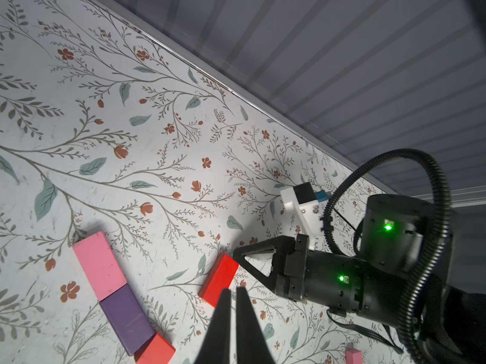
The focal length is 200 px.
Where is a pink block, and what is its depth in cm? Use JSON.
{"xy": [105, 277], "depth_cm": 20.9}
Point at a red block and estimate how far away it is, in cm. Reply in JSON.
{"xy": [223, 271], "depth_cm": 27.3}
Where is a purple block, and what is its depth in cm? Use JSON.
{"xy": [121, 308], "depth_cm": 21.0}
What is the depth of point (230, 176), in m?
0.34
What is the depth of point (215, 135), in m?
0.34
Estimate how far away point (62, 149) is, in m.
0.23
